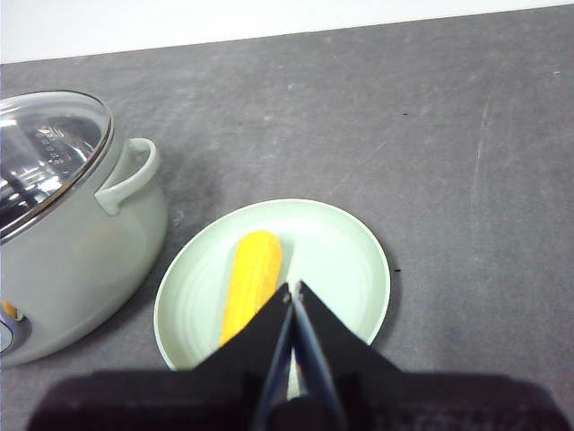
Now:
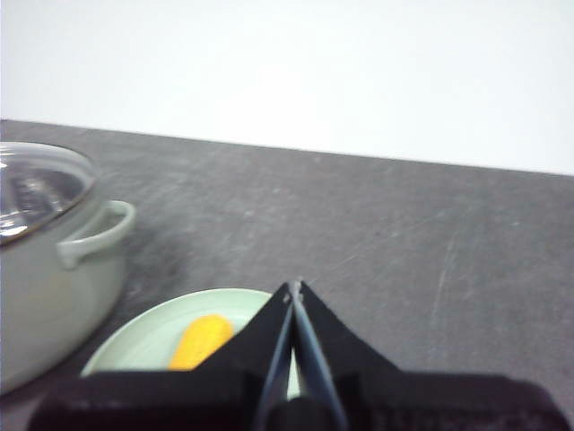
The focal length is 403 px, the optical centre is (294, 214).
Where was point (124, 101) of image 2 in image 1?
[110, 18]
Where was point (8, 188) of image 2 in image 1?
[28, 141]
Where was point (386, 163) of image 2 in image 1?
[405, 29]
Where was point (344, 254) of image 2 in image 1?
[374, 143]
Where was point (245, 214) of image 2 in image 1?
[264, 119]
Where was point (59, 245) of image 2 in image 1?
[98, 195]
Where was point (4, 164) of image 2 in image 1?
[15, 120]
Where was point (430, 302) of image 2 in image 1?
[469, 176]
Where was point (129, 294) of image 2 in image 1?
[175, 221]
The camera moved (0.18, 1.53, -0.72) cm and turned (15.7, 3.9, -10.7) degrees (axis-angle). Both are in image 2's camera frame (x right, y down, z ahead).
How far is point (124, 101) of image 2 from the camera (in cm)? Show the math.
In image 1: (110, 18)
Lens distortion: small
Corrected for the turn = (110, 18) rotated by (-15.7, -3.9, 10.7) degrees = (123, 107)
Disparity in y = 107 - 101 = 6 px, too small to triangulate
Depth ~ 86.7 cm
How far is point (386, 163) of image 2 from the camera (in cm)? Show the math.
In image 1: (405, 29)
Lens distortion: small
Corrected for the turn = (405, 29) rotated by (-15.7, -3.9, 10.7) degrees = (389, 171)
Disparity in y = 171 - 163 = 8 px, too small to triangulate
Depth ~ 76.0 cm
